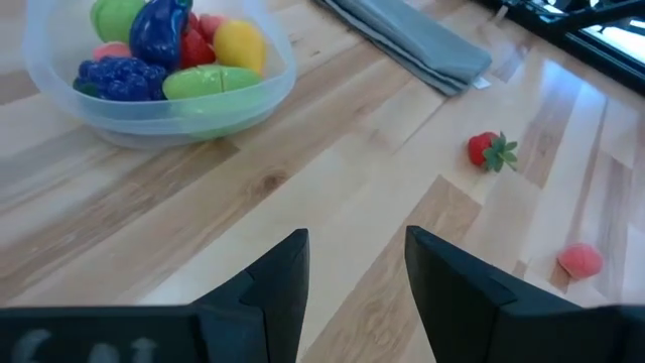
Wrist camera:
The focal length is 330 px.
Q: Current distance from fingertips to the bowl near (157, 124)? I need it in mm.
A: 153 millimeters, roughly.
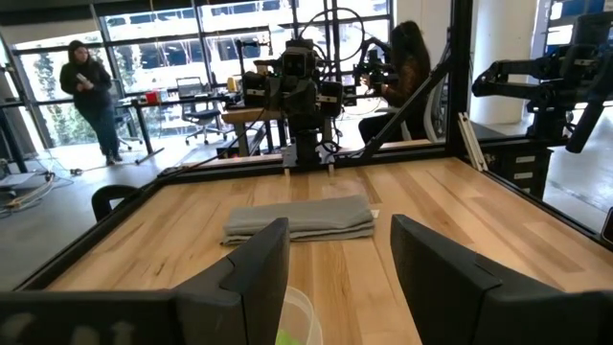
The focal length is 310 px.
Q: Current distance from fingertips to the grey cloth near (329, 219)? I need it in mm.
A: 384 millimeters, roughly.
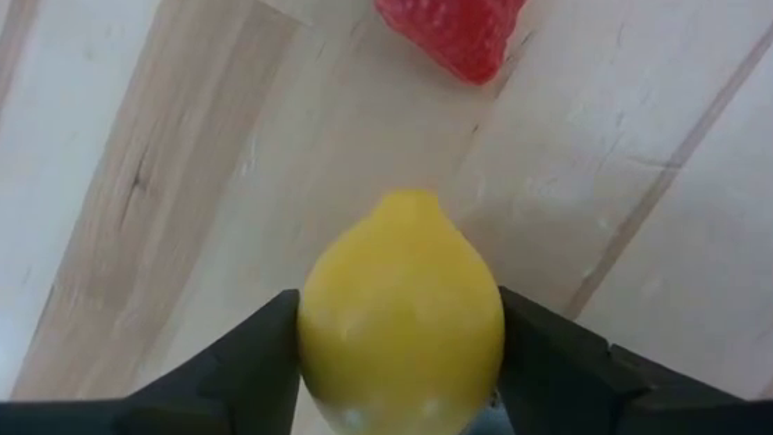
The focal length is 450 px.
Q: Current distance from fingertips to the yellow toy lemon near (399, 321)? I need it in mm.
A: 30 millimeters, roughly.
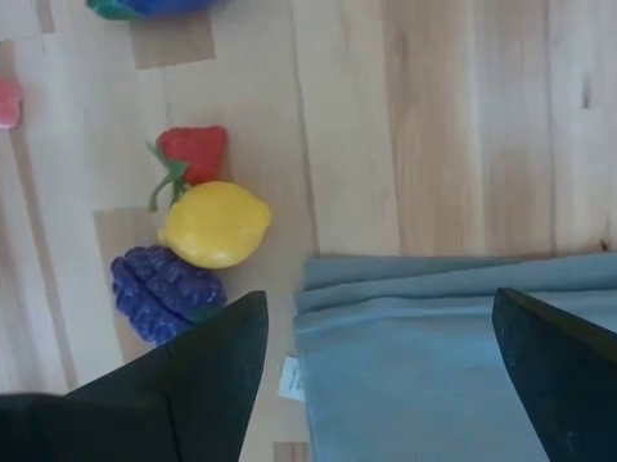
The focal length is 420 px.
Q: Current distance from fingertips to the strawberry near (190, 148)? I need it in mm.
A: 139 millimeters, roughly.
